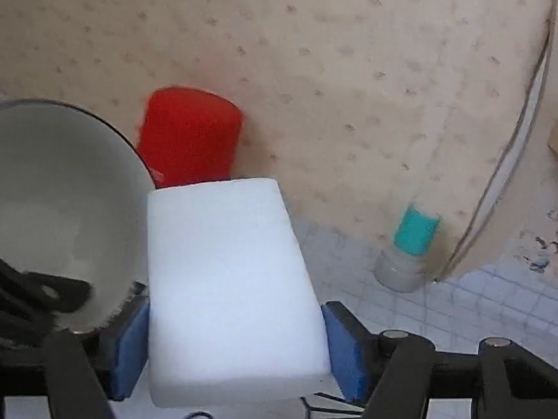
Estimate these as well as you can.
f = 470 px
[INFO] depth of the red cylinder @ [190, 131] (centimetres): 34.0
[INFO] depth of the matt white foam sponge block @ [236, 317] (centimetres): 13.2
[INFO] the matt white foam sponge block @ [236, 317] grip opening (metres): 0.048
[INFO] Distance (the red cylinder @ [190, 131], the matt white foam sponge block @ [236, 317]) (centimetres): 22.7
